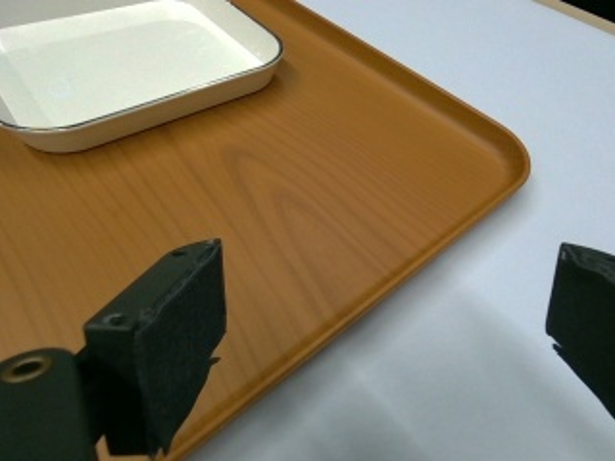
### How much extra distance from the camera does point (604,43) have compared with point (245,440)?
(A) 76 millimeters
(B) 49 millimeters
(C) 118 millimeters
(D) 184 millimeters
(D)

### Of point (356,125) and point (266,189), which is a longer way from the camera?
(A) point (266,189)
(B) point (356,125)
(B)

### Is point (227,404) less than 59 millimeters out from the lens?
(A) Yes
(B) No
(B)

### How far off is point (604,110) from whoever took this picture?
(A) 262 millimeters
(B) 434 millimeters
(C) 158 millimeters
(A)

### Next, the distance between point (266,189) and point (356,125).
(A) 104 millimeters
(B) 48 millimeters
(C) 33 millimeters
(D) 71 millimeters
(D)

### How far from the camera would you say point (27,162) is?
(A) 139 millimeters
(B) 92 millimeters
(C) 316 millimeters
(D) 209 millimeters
(D)

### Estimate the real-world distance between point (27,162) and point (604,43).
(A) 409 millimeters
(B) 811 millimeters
(A)

